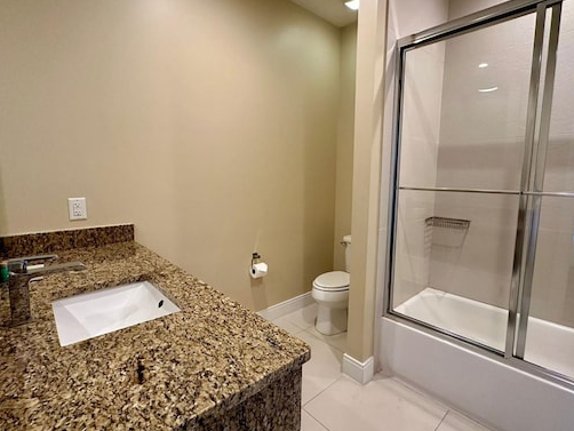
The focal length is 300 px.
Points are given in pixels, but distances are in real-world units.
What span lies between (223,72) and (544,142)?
1861 millimetres

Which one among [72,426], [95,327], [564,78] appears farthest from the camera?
[564,78]

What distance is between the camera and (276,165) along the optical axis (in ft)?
7.77

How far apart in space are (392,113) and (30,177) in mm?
1843

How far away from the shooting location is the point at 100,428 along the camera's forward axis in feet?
1.75

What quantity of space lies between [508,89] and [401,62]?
81cm

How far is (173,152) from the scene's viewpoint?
6.03ft

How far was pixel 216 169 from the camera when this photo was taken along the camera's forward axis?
6.72 ft

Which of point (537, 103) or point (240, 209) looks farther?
point (240, 209)

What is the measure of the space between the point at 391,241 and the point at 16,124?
1954 millimetres

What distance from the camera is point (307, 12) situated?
238cm

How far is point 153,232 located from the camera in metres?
1.82

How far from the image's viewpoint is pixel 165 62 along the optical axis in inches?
68.8

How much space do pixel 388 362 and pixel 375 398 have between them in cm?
24

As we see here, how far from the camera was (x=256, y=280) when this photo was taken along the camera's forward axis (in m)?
2.42

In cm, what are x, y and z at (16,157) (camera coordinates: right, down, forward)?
(-118, -26, 140)

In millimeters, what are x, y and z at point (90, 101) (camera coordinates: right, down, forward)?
(-961, -567, 1545)

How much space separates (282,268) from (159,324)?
1723mm

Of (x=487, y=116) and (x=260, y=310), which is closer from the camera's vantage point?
(x=487, y=116)

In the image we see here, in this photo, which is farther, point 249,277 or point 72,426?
point 249,277

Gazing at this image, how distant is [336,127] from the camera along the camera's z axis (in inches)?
108

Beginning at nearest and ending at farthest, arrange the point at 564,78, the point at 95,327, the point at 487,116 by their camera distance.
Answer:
the point at 95,327 < the point at 564,78 < the point at 487,116

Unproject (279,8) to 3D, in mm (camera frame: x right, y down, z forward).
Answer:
(-49, -1540, 2218)
